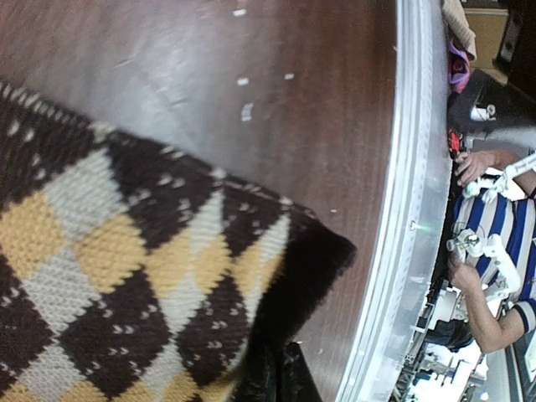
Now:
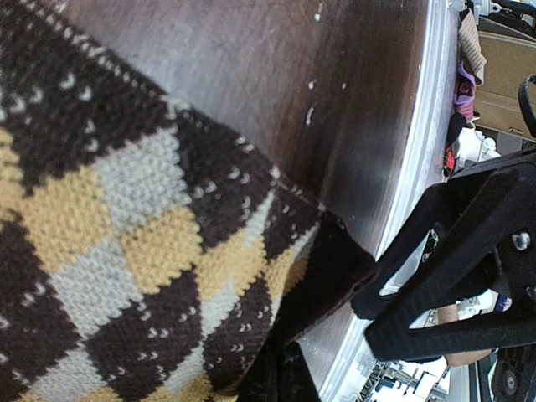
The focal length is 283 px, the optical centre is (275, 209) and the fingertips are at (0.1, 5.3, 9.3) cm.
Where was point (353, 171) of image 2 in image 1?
[322, 162]
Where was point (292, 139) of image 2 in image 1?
[227, 139]
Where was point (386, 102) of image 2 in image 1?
[354, 87]
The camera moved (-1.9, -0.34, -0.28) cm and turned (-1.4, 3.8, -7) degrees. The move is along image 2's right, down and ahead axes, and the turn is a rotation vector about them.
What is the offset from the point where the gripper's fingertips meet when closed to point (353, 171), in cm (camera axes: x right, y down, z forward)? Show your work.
Match in image 1: (322, 162)
Lens distortion: small
With the camera's turn undone = (322, 162) rotated by (1.4, -3.8, 7) degrees = (309, 160)
Shift in x = 309 - 353 = -44 px
Pixels from centre = 309 - 275 = 34 px
Depth = (focal length × move right - pixels from centre × move ahead) / shift = (283 × (-1.9) - 34 × (-0.28)) / (-44) = (-537.7 - (-9.52)) / (-44) = -528.18 / (-44) = 12.0 cm
Right of the camera = (x - centre x) × depth / focal length = (353 - 275) × 12.0 / 283 = 3.3 cm
Down from the camera = (y - centre y) × depth / focal length = (171 - 209) × 12.0 / 283 = -1.6 cm
Offset = (right, down, depth) - fingertips = (3.3, -1.6, 12.0) - (0.1, 5.3, 9.3) = (3.2, -6.9, 2.7) cm
Between the fingers? no
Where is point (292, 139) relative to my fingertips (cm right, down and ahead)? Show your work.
Match in image 1: (227, 139)
Lens distortion: small
With the camera's turn undone = (227, 139) rotated by (1.4, -3.8, 7) degrees = (217, 124)
Shift in x = 217 - 292 = -75 px
Pixels from centre = 217 - 275 = -58 px
Depth = (focal length × move right - pixels from centre × move ahead) / shift = (283 × (-1.9) - (-58) × (-0.28)) / (-75) = (-537.7 - 16.24) / (-75) = -553.94 / (-75) = 7.4 cm
Right of the camera = (x - centre x) × depth / focal length = (292 - 275) × 7.4 / 283 = 0.4 cm
Down from the camera = (y - centre y) × depth / focal length = (139 - 209) × 7.4 / 283 = -1.8 cm
Offset = (right, down, depth) - fingertips = (0.4, -1.8, 7.4) - (0.1, 5.3, 9.3) = (0.3, -7.1, -1.9) cm
Between the fingers? no
